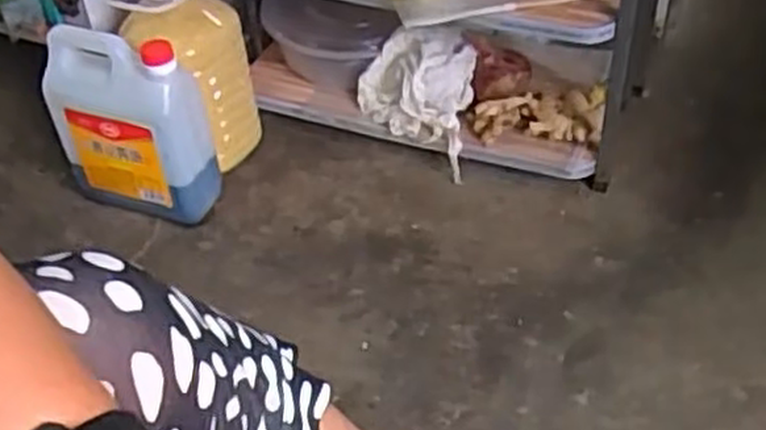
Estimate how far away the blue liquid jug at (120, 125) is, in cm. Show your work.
Edge pixels: (103, 32), (176, 224)
Actual size: about 22.8 cm
Apparent size = sqrt((176 - 103)^2 + (224 - 32)^2) = 205 px
Focal length: about 880 px
Depth = focal length * actual size / apparent size = 880 * 22.8 / 205 = 97.9 cm
